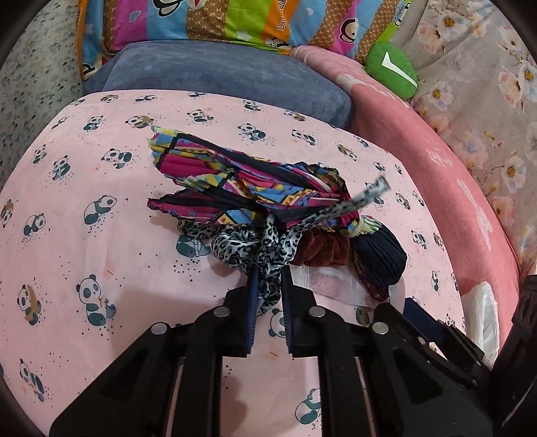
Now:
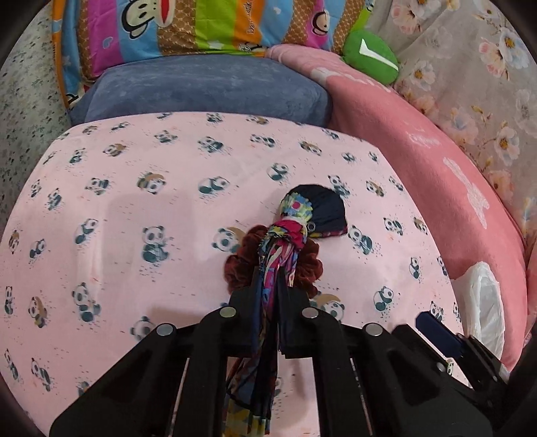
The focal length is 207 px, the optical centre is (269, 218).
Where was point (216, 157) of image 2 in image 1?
[259, 146]
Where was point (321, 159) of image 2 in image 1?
[357, 165]
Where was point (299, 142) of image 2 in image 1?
[336, 145]
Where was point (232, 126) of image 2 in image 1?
[272, 117]
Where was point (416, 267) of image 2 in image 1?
[436, 281]
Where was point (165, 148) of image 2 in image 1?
[201, 127]
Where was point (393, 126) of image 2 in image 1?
[415, 142]
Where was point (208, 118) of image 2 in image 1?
[245, 105]
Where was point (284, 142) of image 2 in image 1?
[323, 142]
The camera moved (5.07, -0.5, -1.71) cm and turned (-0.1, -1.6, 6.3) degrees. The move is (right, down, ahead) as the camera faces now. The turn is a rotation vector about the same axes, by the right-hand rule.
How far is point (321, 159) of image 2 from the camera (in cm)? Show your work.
In image 1: (357, 165)
Lens distortion: too large to triangulate
Depth by eye ≈ 28.9 cm
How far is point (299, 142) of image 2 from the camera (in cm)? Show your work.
In image 1: (336, 145)
Lens distortion: too large to triangulate
Depth by eye ≈ 30.3 cm
